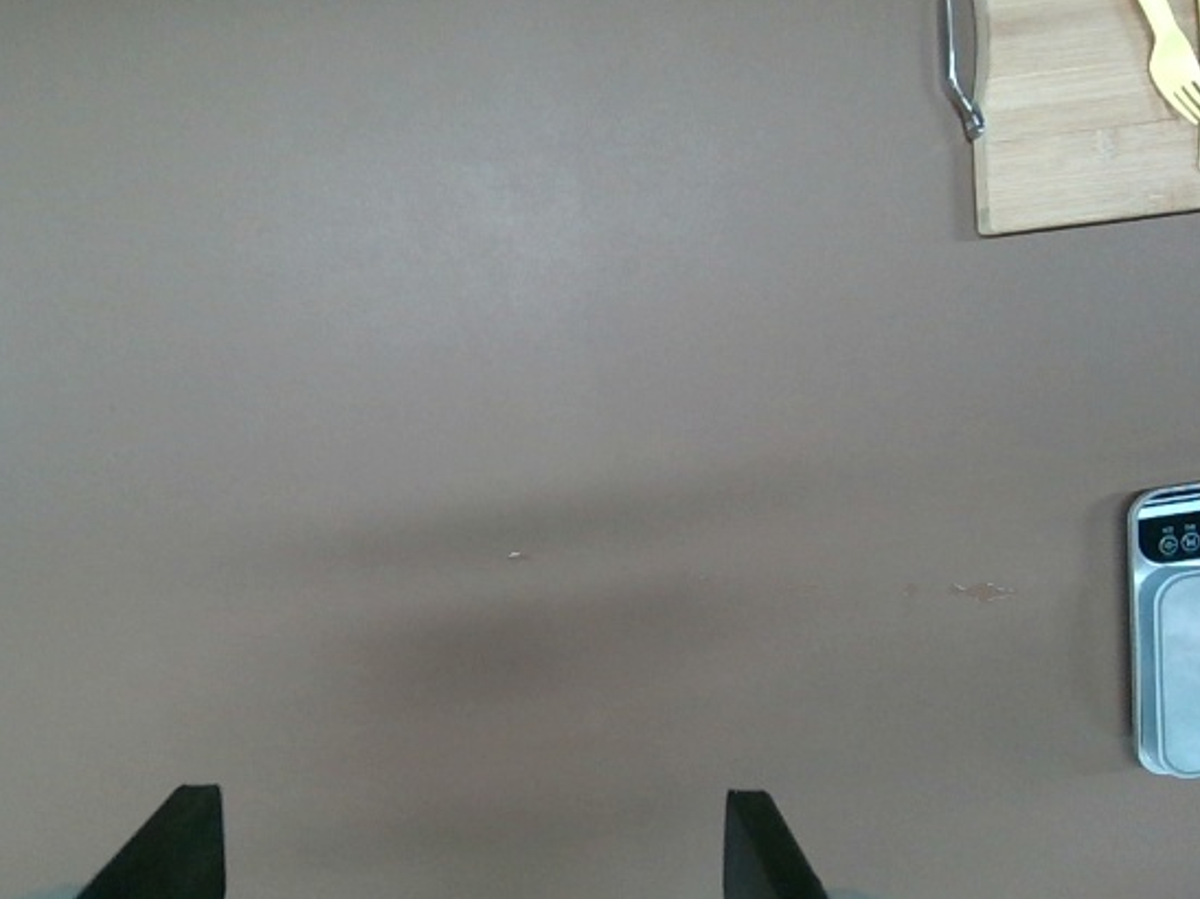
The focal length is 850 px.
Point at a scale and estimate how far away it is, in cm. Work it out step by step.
Location: (1179, 520)
Opposite edges: (1176, 487), (1176, 775)
Size in pixels = 775 − 487 = 288 px
Actual size ≈ 19.4 cm
Distance = focal length × actual size / size in pixels = 850 × 19.4 / 288 = 57.3 cm
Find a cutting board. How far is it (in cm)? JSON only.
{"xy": [1082, 143], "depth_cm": 51.8}
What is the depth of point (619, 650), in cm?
58.3
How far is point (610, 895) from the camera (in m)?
0.61
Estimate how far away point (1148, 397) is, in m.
0.56
